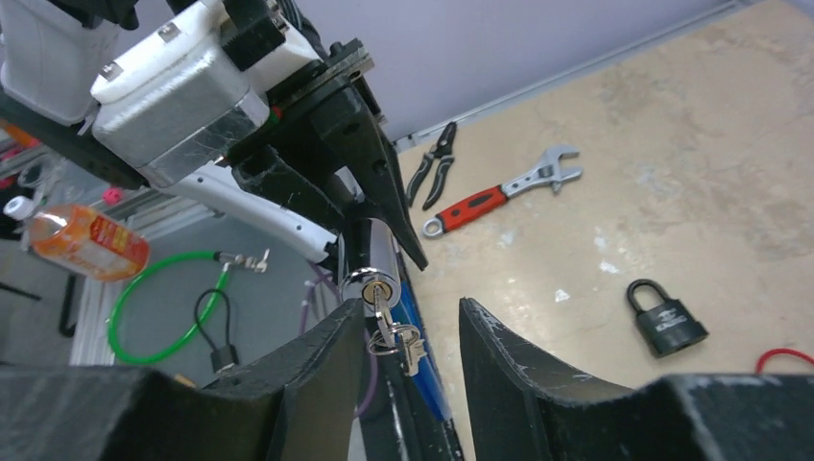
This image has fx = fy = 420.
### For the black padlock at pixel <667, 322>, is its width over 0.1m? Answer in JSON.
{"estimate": false}

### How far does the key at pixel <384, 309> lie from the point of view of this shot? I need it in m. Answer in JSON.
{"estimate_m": 0.163}

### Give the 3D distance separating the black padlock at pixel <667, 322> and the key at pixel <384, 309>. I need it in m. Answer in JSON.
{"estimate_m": 0.418}

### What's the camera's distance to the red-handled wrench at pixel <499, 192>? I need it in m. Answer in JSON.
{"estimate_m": 0.612}

